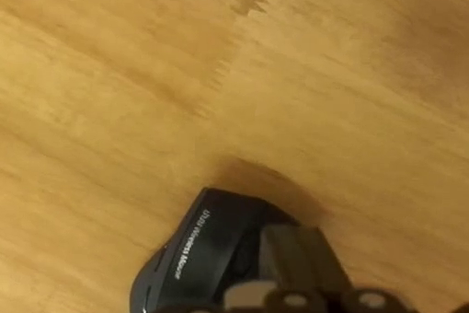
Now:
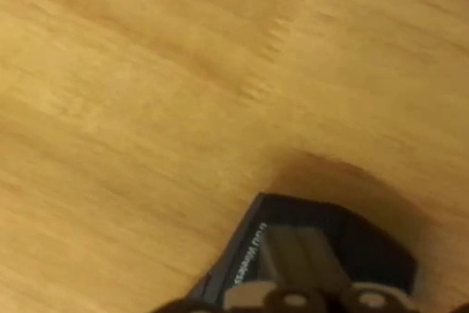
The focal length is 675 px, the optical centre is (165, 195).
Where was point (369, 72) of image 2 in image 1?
[286, 103]
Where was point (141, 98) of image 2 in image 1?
[117, 113]
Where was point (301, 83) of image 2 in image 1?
[237, 108]
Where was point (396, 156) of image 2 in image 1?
[304, 164]
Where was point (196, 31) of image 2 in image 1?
[161, 66]
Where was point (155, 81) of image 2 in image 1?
[129, 100]
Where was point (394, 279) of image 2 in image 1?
hidden
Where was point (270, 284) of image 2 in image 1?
on the gripper
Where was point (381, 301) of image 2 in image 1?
on the gripper
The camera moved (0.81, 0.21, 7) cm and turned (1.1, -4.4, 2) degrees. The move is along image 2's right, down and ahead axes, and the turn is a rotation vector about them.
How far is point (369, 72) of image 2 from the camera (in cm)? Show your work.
Match in image 1: (286, 103)
Lens distortion: small
Without the rotation = (286, 103) rotated by (-1.1, 4.4, -2) degrees = (337, 110)
Shift in y = 110 − 72 = 38 px
Pixels from centre = 110 − 195 = -85 px
Depth = (focal length × move down − pixels from centre × move ahead) / shift = (675 × 0.21 − (-85) × 7) / 38 = (141.75 − (-595)) / 38 = 736.75 / 38 = 19.4 cm
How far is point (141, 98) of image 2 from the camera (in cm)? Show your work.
Match in image 1: (117, 113)
Lens distortion: small
Without the rotation = (117, 113) rotated by (-1.1, 4.4, -2) degrees = (166, 127)
Shift in y = 127 − 98 = 29 px
Pixels from centre = 127 − 195 = -68 px
Depth = (focal length × move down − pixels from centre × move ahead) / shift = (675 × 0.21 − (-68) × 7) / 29 = (141.75 − (-476)) / 29 = 617.75 / 29 = 21.3 cm
